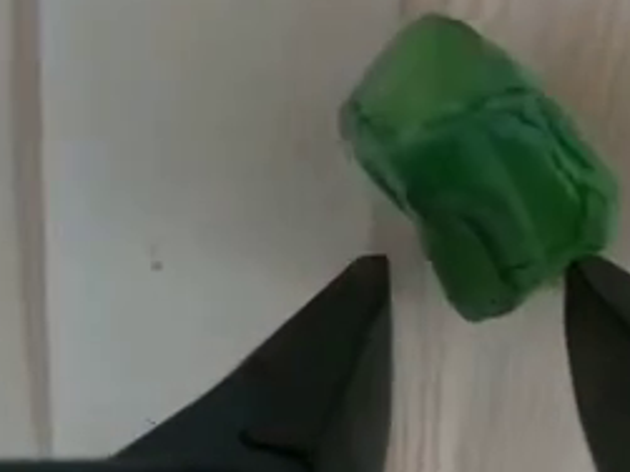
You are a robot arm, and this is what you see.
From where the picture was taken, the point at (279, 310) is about 11.7 centimetres away.
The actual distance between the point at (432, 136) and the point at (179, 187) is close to 3.8 centimetres.
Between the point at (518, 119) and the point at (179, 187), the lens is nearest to the point at (518, 119).
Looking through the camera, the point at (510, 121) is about 8.8 centimetres away.
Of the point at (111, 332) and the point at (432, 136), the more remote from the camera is the point at (111, 332).
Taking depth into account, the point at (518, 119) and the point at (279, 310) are 4.6 centimetres apart.
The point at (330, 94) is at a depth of 10.4 centimetres.
